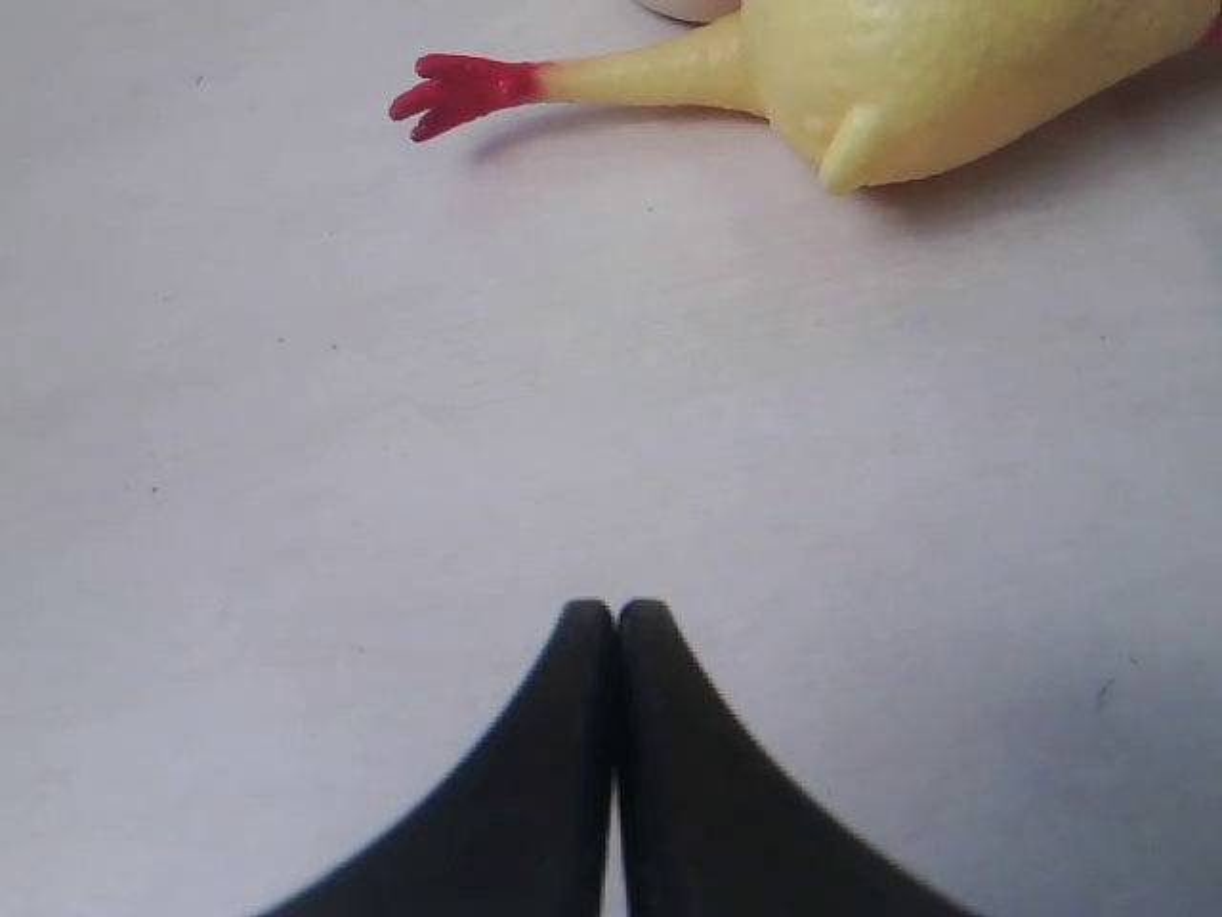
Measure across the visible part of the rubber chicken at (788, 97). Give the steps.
Physical size ≈ 19.0 cm
Edges: (400, 97), (1091, 97)
Apparent size = 1091 - 400 = 691 px
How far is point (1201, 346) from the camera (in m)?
0.250
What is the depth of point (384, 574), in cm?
23.7
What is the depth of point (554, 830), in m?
0.069
